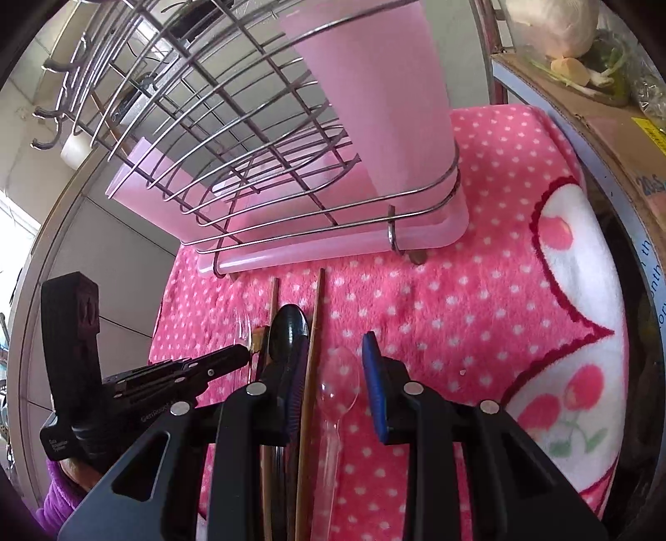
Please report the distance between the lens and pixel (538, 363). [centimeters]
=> 11 centimeters
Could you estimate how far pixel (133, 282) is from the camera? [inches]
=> 29 inches
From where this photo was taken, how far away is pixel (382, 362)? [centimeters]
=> 10 centimeters
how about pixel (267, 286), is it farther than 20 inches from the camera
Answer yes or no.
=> no
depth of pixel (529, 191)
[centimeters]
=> 15 centimeters
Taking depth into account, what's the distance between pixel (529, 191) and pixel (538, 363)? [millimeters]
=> 131 millimeters
